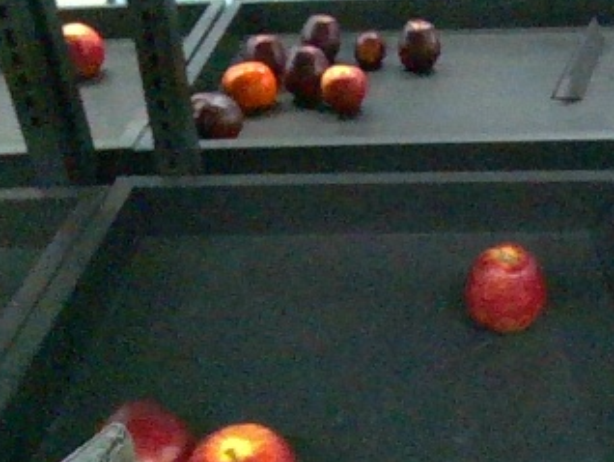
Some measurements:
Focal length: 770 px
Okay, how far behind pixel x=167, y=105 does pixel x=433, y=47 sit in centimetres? 48.5
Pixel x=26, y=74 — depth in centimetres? 92.1
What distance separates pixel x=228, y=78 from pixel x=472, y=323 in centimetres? 69.8
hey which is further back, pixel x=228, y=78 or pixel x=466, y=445 pixel x=228, y=78
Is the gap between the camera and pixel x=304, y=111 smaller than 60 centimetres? No.
